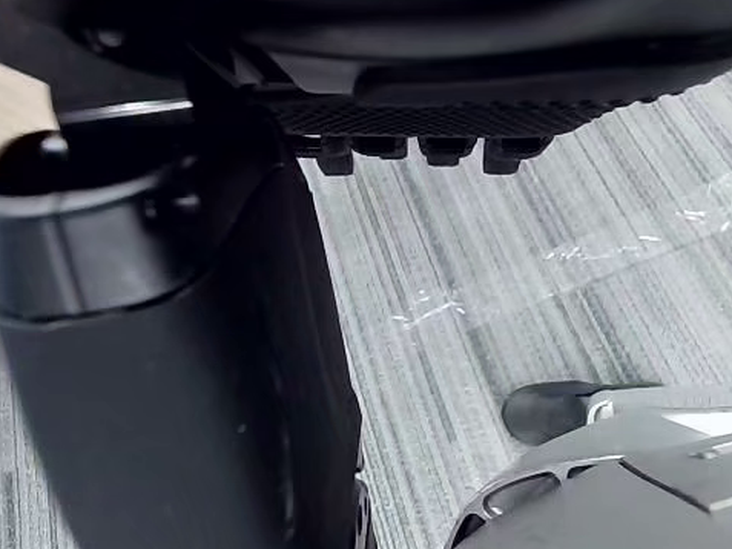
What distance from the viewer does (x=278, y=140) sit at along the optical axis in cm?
6.2

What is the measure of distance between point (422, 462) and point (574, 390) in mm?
194

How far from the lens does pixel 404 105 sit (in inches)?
2.50

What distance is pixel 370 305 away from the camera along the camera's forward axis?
61.4 centimetres

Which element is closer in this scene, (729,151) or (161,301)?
(161,301)

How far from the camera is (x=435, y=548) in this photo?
1.745ft

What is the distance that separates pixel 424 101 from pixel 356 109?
0.035 ft

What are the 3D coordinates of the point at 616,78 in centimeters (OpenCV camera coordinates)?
(3.3, -2.6, 5.8)

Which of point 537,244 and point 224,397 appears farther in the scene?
point 537,244

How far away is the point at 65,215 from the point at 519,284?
57.5 centimetres

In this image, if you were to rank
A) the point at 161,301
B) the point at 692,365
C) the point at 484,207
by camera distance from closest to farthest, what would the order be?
the point at 161,301 → the point at 692,365 → the point at 484,207

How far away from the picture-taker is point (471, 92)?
0.06 metres

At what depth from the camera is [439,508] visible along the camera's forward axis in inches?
21.23

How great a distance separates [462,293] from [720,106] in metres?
0.40

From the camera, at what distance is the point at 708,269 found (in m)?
0.52

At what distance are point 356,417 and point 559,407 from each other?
462 millimetres

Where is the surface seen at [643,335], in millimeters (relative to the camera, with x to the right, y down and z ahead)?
(318, 70, 522)

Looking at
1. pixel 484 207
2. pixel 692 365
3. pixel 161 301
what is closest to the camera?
pixel 161 301

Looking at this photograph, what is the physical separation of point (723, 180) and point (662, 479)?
0.60 m

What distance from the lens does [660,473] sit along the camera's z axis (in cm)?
9.1

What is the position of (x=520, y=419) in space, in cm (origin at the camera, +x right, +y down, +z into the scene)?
(17.3, 16.2, 51.5)

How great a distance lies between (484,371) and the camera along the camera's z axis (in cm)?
55.8
